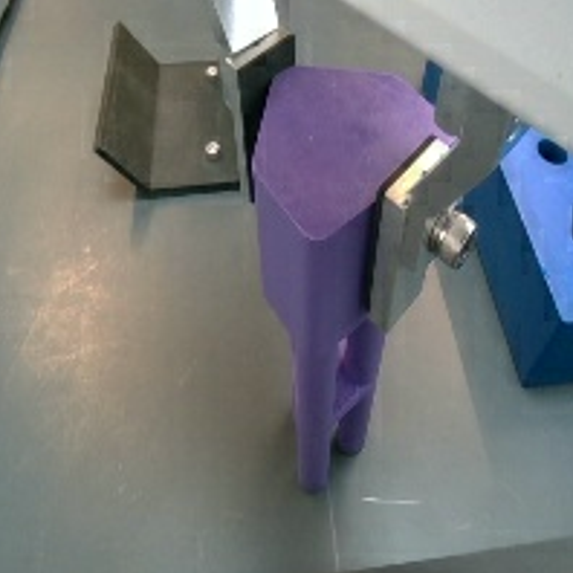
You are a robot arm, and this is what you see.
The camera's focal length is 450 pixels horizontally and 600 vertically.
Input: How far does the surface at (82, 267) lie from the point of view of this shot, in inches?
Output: 11.8 inches
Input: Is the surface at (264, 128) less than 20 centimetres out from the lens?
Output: Yes
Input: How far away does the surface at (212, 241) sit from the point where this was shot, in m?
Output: 0.311 metres
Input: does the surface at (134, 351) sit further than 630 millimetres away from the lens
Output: No
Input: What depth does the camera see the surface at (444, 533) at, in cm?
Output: 21.7 centimetres
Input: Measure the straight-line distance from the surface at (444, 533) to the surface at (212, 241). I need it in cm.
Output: 19.7 centimetres
